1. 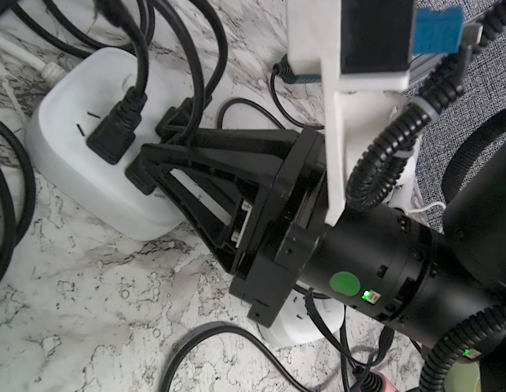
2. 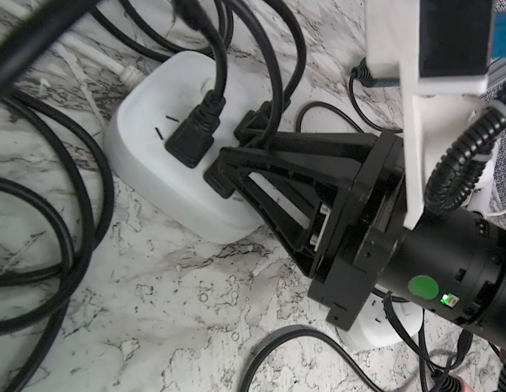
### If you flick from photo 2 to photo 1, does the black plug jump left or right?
left

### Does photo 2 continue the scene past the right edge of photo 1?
no

